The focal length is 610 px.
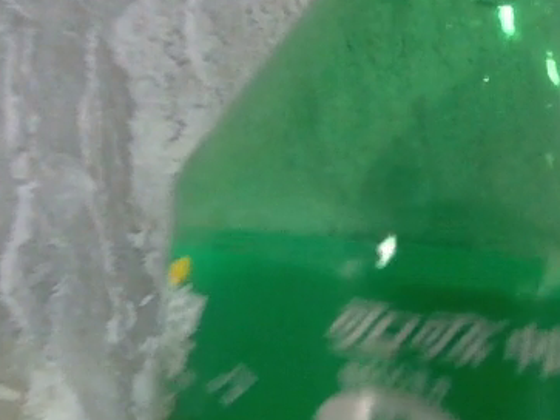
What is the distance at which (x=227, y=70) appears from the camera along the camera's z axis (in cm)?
10.6

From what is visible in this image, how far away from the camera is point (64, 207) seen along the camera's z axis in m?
0.106

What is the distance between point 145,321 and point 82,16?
5.3cm

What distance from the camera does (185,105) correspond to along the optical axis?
0.347ft

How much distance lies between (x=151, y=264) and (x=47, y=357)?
0.080ft

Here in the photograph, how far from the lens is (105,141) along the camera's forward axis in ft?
0.348

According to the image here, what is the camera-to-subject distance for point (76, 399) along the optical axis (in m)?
0.107

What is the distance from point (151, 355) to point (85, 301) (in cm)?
1.5

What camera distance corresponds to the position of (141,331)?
4.19 inches

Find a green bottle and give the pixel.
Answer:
(434, 323)

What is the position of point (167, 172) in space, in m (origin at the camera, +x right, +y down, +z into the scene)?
(-0.019, -0.006, 0.106)

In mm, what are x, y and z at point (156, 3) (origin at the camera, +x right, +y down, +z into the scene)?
(-21, -35, 106)

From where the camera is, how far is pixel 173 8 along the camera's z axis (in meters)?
0.106

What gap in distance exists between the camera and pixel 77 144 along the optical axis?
0.106 m

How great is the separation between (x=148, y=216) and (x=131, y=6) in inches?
1.41
